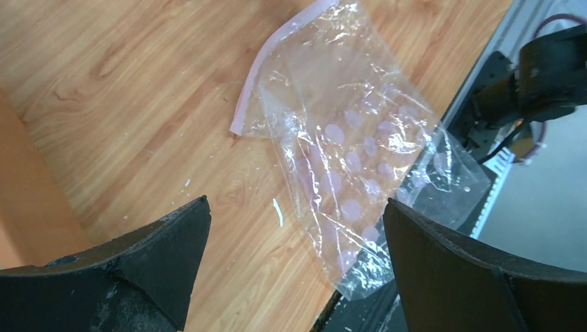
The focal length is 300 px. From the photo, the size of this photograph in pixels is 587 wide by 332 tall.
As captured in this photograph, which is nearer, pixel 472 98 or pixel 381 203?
pixel 381 203

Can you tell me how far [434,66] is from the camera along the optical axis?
1.452 feet

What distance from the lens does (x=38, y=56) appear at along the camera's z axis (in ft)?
1.044

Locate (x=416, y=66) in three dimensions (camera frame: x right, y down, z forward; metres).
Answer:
(0.178, -0.144, 0.434)

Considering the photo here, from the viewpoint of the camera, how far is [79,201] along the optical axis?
307 mm

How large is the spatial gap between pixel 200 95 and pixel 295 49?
13.4 cm

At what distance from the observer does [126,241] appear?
0.091 metres

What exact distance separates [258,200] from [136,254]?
26.9 centimetres

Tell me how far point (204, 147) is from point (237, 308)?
18.2 cm

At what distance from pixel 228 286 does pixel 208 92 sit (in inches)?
8.69

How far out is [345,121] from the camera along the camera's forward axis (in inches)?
15.48

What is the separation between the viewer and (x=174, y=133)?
33.9 centimetres

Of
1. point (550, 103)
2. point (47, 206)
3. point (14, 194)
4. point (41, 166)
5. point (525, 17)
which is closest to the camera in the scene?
point (14, 194)

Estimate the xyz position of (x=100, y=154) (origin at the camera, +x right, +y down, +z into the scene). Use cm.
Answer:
(-20.3, -1.2, 31.8)

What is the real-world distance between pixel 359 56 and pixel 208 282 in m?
0.343

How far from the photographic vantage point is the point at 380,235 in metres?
0.381

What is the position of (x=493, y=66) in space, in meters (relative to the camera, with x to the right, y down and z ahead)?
(0.311, -0.156, 0.461)

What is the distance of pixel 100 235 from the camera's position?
30.7 centimetres

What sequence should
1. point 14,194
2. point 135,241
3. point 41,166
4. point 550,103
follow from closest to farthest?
point 135,241, point 14,194, point 41,166, point 550,103

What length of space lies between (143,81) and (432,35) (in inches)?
16.06

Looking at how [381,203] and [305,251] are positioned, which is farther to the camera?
[381,203]

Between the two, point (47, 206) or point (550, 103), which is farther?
point (550, 103)

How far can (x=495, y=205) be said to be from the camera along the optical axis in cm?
42.9
